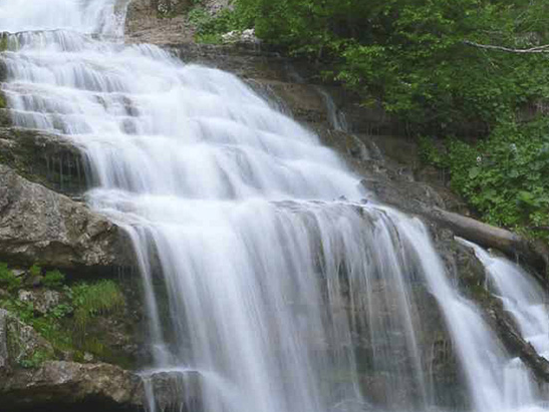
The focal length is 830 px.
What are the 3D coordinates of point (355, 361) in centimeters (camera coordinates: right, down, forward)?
(101, 194, 1029)

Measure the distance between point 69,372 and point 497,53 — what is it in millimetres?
14333

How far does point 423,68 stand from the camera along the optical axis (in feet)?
56.6

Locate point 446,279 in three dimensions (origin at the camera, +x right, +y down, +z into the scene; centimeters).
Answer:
(246, 105, 1193)

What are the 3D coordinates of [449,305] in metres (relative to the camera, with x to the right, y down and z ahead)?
(2.43, 1.39, 11.56)

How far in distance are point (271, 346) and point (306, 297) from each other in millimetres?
964

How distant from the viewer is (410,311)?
11085mm

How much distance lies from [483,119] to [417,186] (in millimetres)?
3432

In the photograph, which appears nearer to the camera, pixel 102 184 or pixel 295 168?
pixel 102 184

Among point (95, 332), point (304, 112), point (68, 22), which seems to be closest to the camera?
point (95, 332)

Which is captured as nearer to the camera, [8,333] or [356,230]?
[8,333]

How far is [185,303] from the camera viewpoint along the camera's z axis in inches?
374

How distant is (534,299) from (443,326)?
2.59 metres

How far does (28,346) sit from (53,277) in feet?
4.66

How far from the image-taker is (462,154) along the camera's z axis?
16.6m

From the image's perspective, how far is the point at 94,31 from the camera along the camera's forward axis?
21406mm

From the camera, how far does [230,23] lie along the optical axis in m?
21.6

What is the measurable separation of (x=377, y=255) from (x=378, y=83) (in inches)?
264

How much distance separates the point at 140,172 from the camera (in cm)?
1169

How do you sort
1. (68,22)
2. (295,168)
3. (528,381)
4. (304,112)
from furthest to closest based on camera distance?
(68,22)
(304,112)
(295,168)
(528,381)

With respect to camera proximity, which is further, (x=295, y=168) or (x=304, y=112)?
(x=304, y=112)

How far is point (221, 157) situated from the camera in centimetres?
1306

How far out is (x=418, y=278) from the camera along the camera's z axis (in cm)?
1159
